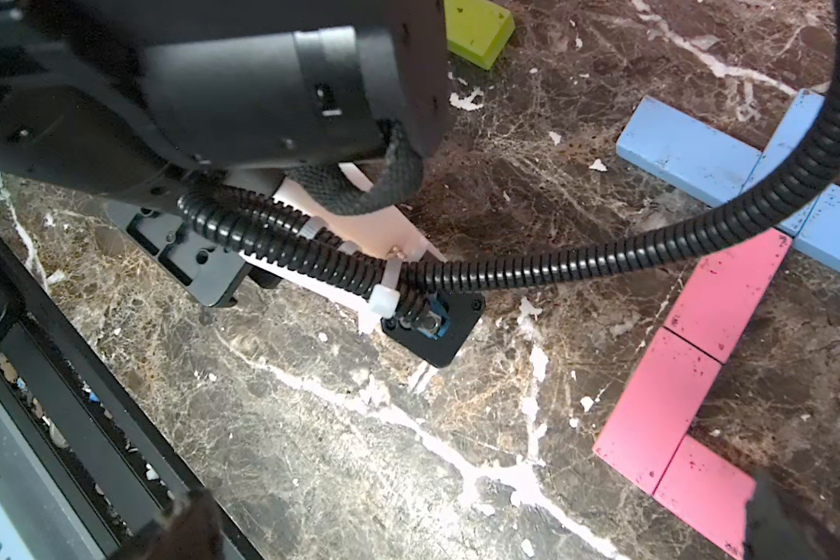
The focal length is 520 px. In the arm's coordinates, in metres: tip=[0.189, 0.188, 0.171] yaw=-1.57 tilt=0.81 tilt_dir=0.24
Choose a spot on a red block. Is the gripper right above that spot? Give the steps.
Red block: pixel (672, 378)
Where the gripper would land: (563, 444)
Gap right in the picture ≈ 0.050 m
Gap up in the picture ≈ 0.027 m
Picture right, in the arm's axes = (cos(yaw), sin(yaw)) = (cos(-1.57), sin(-1.57)) = (0.001, -1.000)
Picture up, in the arm's axes = (-sin(yaw), cos(yaw)) = (1.000, 0.001)
Move = gap right × picture right + gap up × picture up = 0.050 × (0.001, -1.000) + 0.027 × (1.000, 0.001) = (0.027, -0.050) m
New position = tip + move = (0.189, 0.188) + (0.027, -0.050) = (0.216, 0.138) m
Distance to move = √(0.027² + (-0.050)²) = 0.057 m
Lined up (within 0.02 m)? 0.057 ≥ 0.02, so no
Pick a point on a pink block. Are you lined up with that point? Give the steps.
Pink block: pixel (703, 490)
Where the gripper would land: (563, 444)
Gap right in the picture ≈ 0.058 m
Gap up in the picture ≈ -0.014 m
Picture right, in the arm's axes = (cos(yaw), sin(yaw)) = (cos(-1.57), sin(-1.57)) = (0.001, -1.000)
Picture up, in the arm's axes = (-sin(yaw), cos(yaw)) = (1.000, 0.001)
Move = gap right × picture right + gap up × picture up = 0.058 × (0.001, -1.000) + (-0.014) × (1.000, 0.001) = (-0.014, -0.058) m
New position = tip + move = (0.189, 0.188) + (-0.014, -0.058) = (0.175, 0.130) m
Distance to move = √((-0.014)² + (-0.058)²) = 0.060 m
Lined up (within 0.02 m)? 0.060 ≥ 0.02, so no
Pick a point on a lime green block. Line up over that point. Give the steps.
Lime green block: pixel (481, 24)
Where the gripper would land: (563, 444)
Gap right in the picture ≈ -0.035 m
Gap up in the picture ≈ 0.207 m
Picture right, in the arm's axes = (cos(yaw), sin(yaw)) = (cos(-1.57), sin(-1.57)) = (0.001, -1.000)
Picture up, in the arm's axes = (-sin(yaw), cos(yaw)) = (1.000, 0.001)
Move = gap right × picture right + gap up × picture up = -0.035 × (0.001, -1.000) + 0.207 × (1.000, 0.001) = (0.207, 0.035) m
New position = tip + move = (0.189, 0.188) + (0.207, 0.035) = (0.396, 0.223) m
Distance to move = √(0.207² + 0.035²) = 0.210 m
Lined up to begin with (within 0.02 m)? 0.210 ≥ 0.02, so no
